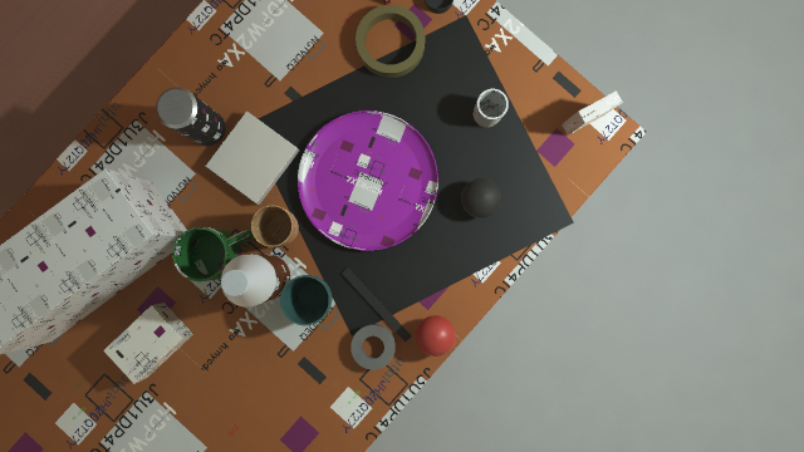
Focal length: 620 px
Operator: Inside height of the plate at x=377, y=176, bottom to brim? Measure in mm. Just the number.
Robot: 13
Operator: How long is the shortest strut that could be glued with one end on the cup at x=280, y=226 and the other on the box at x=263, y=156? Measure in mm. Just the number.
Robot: 26
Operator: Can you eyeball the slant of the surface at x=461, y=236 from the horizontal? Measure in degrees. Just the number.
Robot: 0
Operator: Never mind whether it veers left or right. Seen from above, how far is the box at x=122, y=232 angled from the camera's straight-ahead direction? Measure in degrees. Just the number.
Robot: 52
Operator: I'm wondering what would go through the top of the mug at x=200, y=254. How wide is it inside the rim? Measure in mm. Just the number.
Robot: 67
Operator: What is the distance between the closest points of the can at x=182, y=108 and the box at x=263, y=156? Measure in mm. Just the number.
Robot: 10
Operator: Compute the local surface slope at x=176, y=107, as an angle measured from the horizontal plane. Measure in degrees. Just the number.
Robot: 0
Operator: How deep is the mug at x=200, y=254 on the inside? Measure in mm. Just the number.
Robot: 70
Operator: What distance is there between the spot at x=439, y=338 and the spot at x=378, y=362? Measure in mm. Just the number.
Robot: 99
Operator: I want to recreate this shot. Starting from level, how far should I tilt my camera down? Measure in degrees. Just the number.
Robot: 87
